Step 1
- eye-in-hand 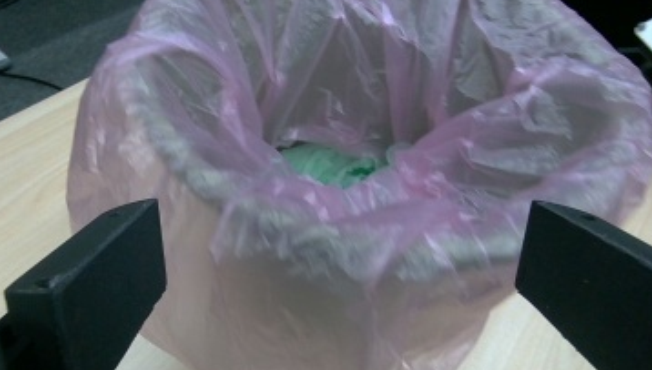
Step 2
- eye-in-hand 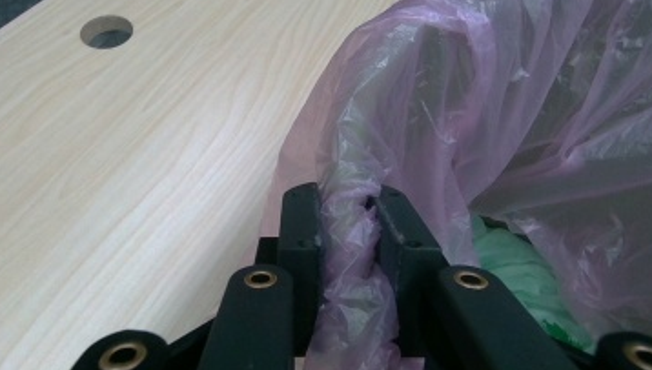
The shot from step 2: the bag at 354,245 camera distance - 90 millimetres
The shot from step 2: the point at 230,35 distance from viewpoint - 398 millimetres
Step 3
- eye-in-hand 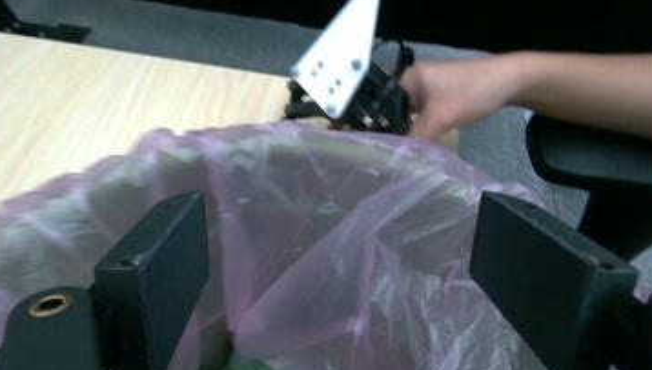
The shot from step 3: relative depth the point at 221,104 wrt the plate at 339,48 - 151 millimetres
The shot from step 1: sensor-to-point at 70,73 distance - 1389 millimetres
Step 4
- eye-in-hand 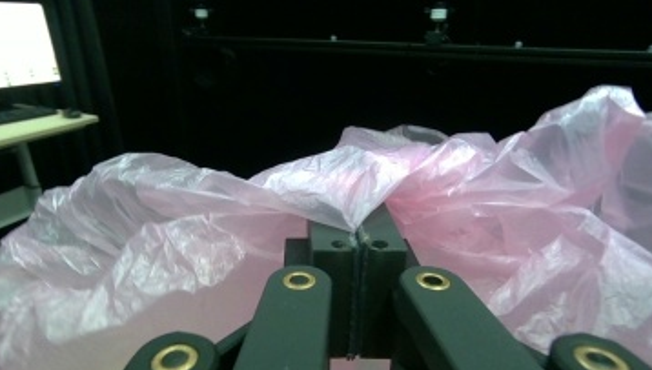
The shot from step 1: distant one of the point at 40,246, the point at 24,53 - the point at 24,53
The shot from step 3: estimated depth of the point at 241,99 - 427 millimetres
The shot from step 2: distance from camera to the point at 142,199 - 296 millimetres
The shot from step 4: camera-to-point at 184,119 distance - 1689 millimetres
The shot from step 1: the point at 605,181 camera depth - 165 millimetres
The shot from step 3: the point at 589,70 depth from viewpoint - 316 millimetres
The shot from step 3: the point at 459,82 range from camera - 311 millimetres
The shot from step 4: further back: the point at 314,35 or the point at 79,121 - the point at 79,121
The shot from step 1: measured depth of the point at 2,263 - 301 millimetres
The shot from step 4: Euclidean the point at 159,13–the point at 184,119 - 426 millimetres
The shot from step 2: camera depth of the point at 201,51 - 382 millimetres
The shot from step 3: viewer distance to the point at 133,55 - 454 millimetres
